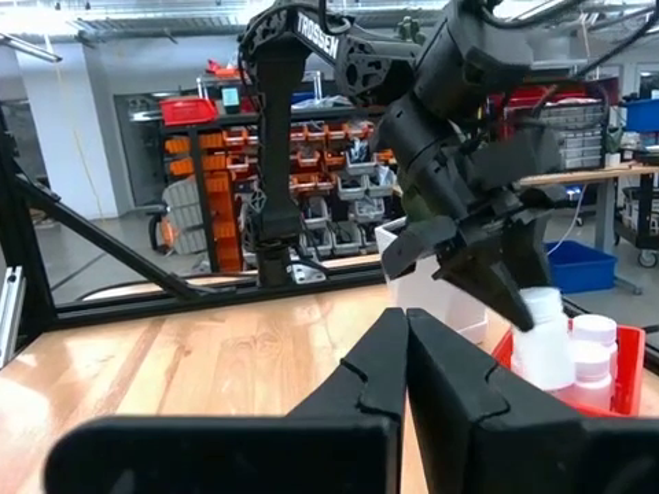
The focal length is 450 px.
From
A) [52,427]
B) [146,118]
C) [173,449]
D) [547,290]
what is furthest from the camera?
[146,118]

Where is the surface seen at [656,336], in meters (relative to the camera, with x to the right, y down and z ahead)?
(1.564, 0.430, 2.007)

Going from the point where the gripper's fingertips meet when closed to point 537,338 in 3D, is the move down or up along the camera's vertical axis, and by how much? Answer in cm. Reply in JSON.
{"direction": "down", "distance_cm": 4.9}

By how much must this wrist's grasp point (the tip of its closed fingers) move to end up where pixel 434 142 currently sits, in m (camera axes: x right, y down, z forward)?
(0.064, -0.100, 0.233)

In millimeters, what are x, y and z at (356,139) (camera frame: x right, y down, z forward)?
(146, -570, 2361)

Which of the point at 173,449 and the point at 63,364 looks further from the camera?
the point at 63,364

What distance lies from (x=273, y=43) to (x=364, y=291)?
1.280 feet

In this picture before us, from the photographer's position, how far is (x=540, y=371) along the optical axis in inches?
12.87

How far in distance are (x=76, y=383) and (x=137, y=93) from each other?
5228 mm

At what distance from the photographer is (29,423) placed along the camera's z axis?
0.457 meters

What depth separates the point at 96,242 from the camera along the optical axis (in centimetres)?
69.5

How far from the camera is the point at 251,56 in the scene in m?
0.568

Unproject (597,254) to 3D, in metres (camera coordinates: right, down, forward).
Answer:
(1.697, 0.048, 2.693)

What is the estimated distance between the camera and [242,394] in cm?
46.8

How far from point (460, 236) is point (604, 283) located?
2809mm

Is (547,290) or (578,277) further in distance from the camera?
(578,277)

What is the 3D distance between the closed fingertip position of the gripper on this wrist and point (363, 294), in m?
0.613

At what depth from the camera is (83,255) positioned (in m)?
3.975

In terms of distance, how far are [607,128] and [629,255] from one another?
114.5cm

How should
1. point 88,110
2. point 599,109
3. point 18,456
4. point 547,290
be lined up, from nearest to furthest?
point 547,290
point 18,456
point 599,109
point 88,110

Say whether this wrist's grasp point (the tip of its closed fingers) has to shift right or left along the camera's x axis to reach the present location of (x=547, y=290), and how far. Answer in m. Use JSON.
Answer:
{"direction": "right", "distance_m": 0.146}

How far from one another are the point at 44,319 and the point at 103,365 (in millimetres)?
198

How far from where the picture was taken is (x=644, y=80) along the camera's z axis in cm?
434.8

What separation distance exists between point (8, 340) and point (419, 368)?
0.701 m

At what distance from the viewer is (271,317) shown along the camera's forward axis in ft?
2.184

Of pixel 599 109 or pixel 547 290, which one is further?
pixel 599 109

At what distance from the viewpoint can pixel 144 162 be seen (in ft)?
16.954
